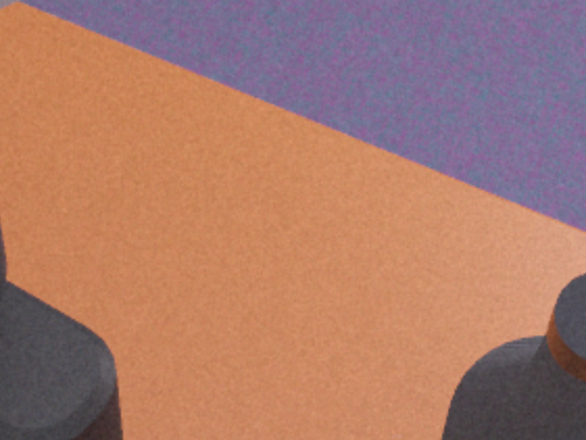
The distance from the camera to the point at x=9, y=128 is thirty-four inches.
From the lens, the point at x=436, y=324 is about thirty-two inches away.
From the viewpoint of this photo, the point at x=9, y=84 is thirty-five inches away.
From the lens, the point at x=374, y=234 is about thirty-three inches away.
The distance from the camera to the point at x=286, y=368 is thirty-two inches.
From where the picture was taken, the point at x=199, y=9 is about sixty-six inches away.
